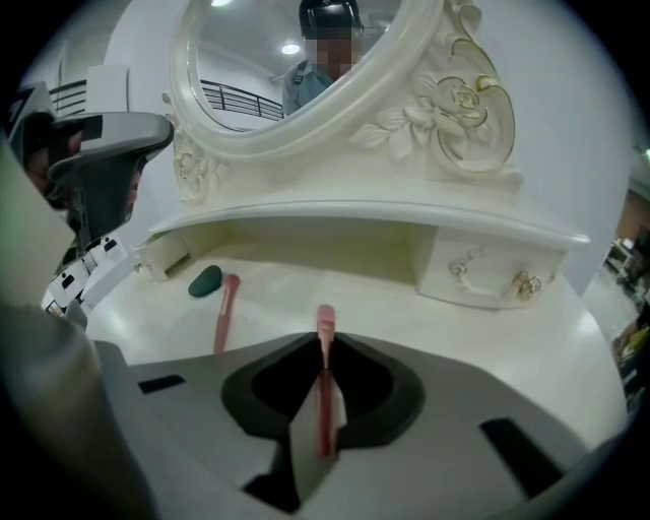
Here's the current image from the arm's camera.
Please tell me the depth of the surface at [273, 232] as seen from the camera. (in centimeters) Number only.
26.6
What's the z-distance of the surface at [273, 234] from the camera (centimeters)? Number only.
26.9
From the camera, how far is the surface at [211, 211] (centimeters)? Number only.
15.9
